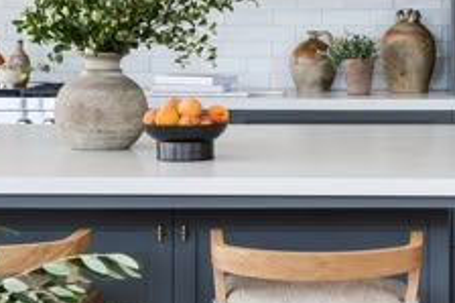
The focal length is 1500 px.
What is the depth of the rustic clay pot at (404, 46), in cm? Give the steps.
Edges: (408, 8), (408, 96)
Actual size ~ 34.6 cm
Size in pixels = 96 - 8 = 88 px
Distance = focal length * actual size / size in pixels = 1500 * 34.6 / 88 = 589.8 cm
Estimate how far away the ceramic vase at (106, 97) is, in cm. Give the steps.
Edges: (101, 54), (101, 151)
Actual size ~ 25.5 cm
Size in pixels = 151 - 54 = 97 px
Distance = focal length * actual size / size in pixels = 1500 * 25.5 / 97 = 394.3 cm
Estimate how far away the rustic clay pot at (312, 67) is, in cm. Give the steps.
Edges: (313, 31), (312, 97)
Actual size ~ 26.3 cm
Size in pixels = sqrt((313 - 312)**2 + (97 - 31)**2) = 66 px
Distance = focal length * actual size / size in pixels = 1500 * 26.3 / 66 = 597.7 cm
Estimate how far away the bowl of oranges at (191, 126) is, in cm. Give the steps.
Edges: (143, 121), (229, 121)
Actual size ~ 21.4 cm
Size in pixels = 229 - 143 = 86 px
Distance = focal length * actual size / size in pixels = 1500 * 21.4 / 86 = 373.3 cm
